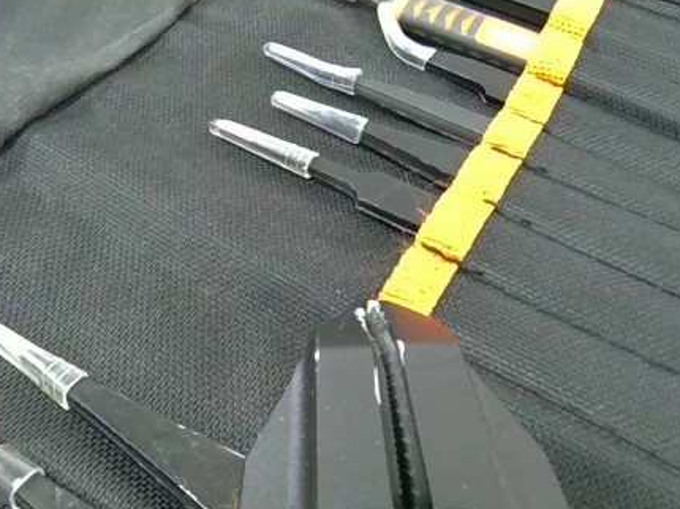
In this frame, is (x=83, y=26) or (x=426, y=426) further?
(x=83, y=26)

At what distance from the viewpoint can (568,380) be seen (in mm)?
103

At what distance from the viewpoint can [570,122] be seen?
0.141m

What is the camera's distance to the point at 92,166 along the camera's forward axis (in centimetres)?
12.5

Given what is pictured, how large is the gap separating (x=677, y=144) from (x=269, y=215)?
0.091m

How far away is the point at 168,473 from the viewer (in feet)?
0.294

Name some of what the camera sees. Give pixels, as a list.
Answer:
- orange band (481, 176)

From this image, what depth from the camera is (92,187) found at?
12.2 cm

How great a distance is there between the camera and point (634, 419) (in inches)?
3.93

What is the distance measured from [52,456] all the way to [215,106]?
3.23 inches

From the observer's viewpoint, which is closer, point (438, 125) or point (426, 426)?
point (426, 426)

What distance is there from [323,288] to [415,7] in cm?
8.8

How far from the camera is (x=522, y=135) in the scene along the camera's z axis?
0.137m

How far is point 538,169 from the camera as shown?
132 millimetres

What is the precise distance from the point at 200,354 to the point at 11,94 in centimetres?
7.4

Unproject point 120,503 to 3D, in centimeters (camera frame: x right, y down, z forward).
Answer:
(-3.3, 3.7, 8.8)

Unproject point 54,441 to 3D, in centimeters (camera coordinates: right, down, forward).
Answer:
(-4.5, 2.9, 9.3)

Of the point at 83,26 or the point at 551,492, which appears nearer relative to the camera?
the point at 551,492
